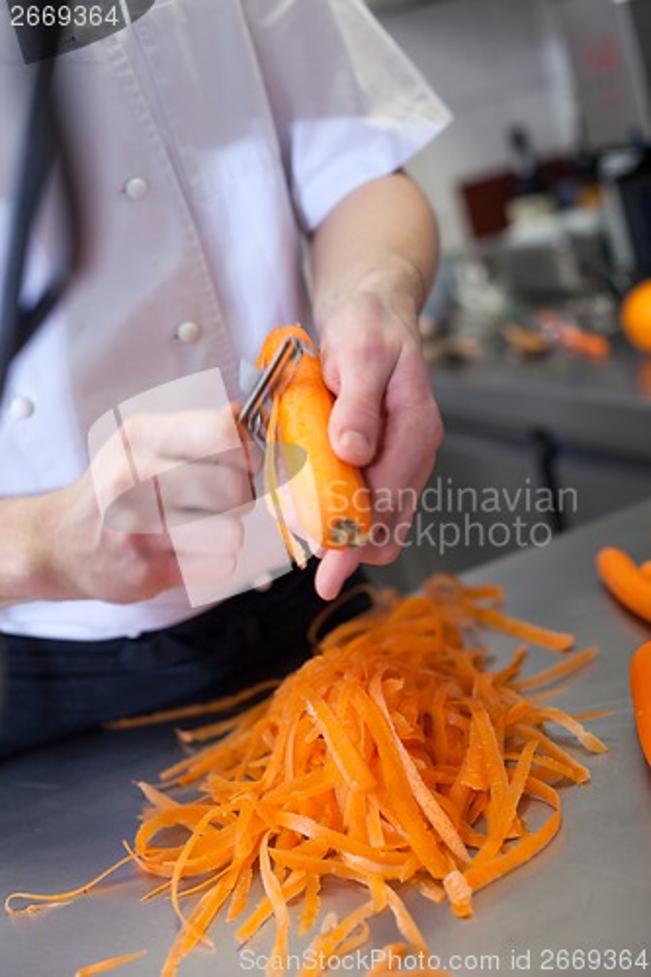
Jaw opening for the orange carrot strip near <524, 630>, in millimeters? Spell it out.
Nine millimetres.
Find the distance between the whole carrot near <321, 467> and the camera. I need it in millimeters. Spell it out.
One thousand thirty-one millimetres.
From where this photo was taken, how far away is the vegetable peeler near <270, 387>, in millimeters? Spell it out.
One thousand fifty-three millimetres.
